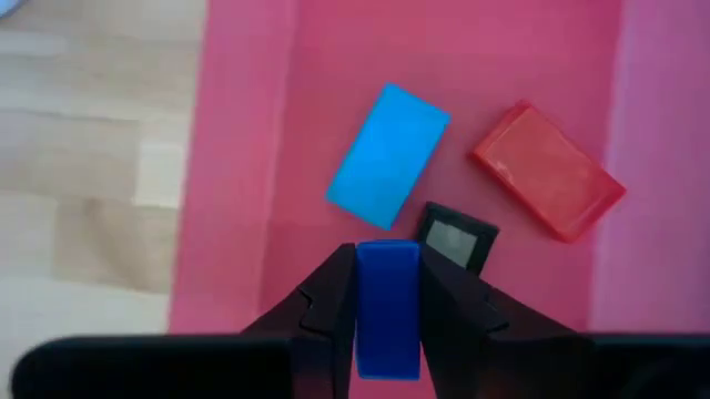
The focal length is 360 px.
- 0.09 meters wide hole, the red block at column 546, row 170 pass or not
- Yes.
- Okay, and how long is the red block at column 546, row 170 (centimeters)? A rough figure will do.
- 6 centimeters.
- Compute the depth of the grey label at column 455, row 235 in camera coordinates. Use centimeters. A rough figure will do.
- 17 centimeters.
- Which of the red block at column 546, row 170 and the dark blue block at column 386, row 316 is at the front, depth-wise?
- The dark blue block.
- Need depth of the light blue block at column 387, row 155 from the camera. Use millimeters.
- 169 millimeters.
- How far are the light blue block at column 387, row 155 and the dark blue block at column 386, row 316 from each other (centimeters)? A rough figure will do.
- 9 centimeters.
